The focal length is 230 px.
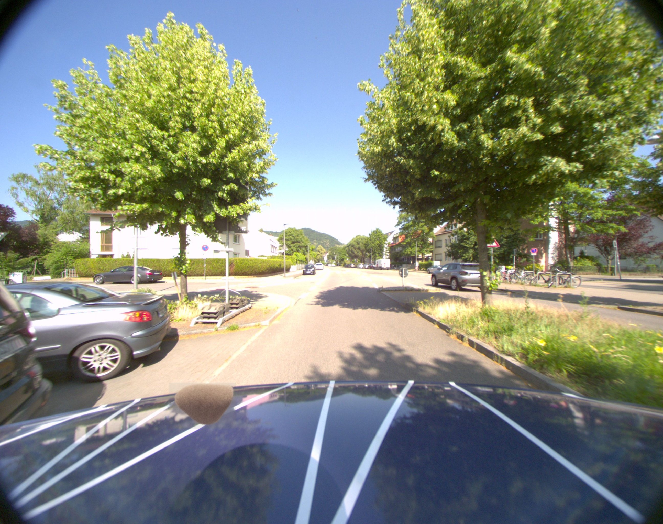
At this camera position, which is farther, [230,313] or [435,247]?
[435,247]

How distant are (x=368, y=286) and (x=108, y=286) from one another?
18.2m

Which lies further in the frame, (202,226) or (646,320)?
(646,320)

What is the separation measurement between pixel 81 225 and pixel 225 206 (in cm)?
4886

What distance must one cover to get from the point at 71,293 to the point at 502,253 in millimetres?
34794

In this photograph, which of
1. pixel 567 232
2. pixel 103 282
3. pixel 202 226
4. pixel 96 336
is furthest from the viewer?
pixel 567 232

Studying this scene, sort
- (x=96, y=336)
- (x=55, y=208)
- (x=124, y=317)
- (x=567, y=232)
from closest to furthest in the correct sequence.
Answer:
1. (x=96, y=336)
2. (x=124, y=317)
3. (x=567, y=232)
4. (x=55, y=208)

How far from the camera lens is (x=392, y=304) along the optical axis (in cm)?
936

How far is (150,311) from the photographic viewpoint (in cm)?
378

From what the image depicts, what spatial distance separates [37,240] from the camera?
31.0 m

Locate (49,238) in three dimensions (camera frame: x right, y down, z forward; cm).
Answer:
(-4185, -378, 3437)

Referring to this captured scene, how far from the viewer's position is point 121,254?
25612 mm

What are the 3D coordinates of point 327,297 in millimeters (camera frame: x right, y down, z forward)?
(-267, 1581, 11144)

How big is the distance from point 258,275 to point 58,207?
125 ft

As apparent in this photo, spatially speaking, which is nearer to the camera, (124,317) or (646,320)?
(124,317)

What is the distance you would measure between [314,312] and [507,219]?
5902 millimetres

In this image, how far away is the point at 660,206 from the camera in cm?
761

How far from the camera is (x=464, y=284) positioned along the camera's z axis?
11395 millimetres

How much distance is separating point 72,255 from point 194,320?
28.8m

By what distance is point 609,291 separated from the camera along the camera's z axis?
13.2 metres

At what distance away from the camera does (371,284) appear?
58.6 feet

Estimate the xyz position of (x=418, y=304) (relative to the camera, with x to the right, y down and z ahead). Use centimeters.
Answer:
(341, 158, 931)

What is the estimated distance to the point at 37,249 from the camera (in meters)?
31.2
